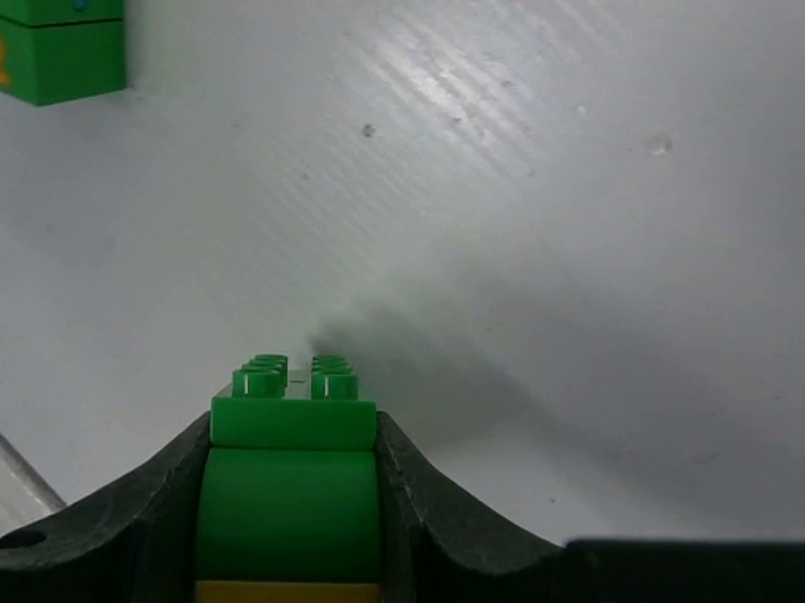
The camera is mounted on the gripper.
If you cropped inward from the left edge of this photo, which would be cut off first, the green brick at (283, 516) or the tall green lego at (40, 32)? the tall green lego
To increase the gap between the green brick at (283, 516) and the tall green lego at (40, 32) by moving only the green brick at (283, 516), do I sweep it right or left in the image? right
